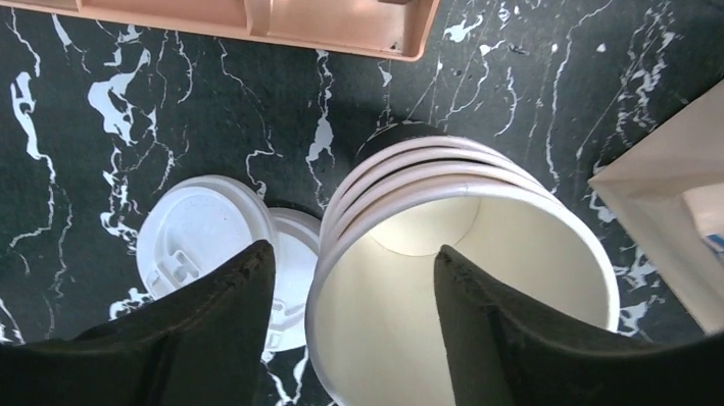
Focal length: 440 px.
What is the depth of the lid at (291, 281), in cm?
27.1
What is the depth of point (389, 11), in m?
0.24
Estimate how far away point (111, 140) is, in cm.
26.8
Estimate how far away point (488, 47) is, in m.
0.25
